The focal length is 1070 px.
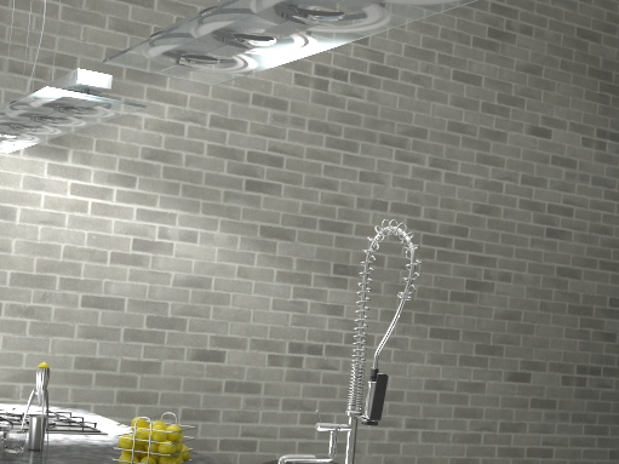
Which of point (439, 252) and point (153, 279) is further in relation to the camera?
point (439, 252)

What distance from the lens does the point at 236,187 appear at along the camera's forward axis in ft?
21.3

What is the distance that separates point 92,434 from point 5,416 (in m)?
0.45

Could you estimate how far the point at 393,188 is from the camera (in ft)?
23.2

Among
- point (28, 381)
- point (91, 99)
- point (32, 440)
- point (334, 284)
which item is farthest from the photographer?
point (334, 284)

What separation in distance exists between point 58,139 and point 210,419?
186cm

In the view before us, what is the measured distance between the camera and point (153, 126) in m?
6.23

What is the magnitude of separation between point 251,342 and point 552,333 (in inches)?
96.4

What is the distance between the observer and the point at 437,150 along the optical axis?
7265 millimetres

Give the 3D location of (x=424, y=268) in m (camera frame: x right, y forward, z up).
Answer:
(0.77, 7.19, -0.24)

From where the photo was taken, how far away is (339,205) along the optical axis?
6.86 meters

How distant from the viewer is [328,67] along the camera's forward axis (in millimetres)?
6839

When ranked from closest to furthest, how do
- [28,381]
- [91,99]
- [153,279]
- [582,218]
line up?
[91,99], [28,381], [153,279], [582,218]

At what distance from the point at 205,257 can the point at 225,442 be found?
1124 millimetres

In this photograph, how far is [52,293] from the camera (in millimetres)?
5900

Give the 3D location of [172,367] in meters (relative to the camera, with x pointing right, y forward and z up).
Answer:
(-0.80, 6.25, -0.80)

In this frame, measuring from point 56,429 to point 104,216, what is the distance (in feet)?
7.59

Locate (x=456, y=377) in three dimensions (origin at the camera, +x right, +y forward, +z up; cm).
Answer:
(100, 731, -99)

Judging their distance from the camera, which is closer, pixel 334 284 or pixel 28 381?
pixel 28 381

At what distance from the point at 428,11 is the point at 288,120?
15.9ft

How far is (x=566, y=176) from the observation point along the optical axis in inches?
309

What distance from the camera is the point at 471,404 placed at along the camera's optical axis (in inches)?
290

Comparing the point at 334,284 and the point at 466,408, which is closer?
the point at 334,284
